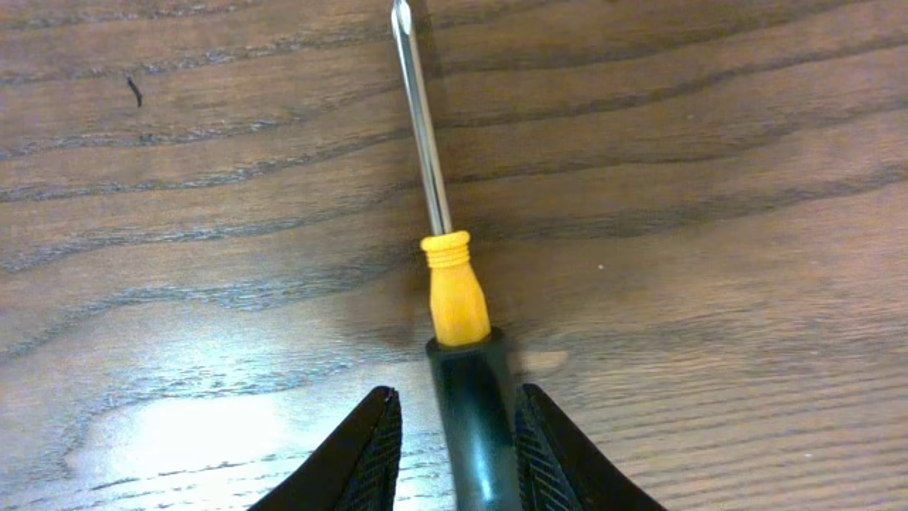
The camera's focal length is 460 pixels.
[request] If we only count the gripper's forward direction, how far is the screwdriver located at (x=468, y=352) from the fingertips?
[reply] 0.4 in
[request] how to center the jaws on the screwdriver located at (x=468, y=352)? left or right, up or down, how much
[reply] right by 0.2 in; up by 0.4 in
